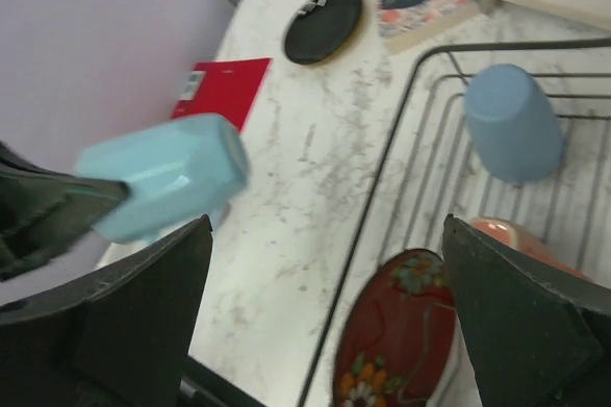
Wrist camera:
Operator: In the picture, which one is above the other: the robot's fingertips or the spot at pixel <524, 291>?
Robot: the robot's fingertips
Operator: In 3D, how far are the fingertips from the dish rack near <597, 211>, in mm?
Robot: 318 millimeters
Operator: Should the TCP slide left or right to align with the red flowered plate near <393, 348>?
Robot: right
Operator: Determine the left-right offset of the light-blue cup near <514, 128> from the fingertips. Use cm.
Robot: 14.4 centimeters to the right
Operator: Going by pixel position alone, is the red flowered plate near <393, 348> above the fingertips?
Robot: no
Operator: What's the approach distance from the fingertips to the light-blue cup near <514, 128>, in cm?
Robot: 14.5 centimeters
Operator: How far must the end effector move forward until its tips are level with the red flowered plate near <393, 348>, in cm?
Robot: 2.5 centimeters
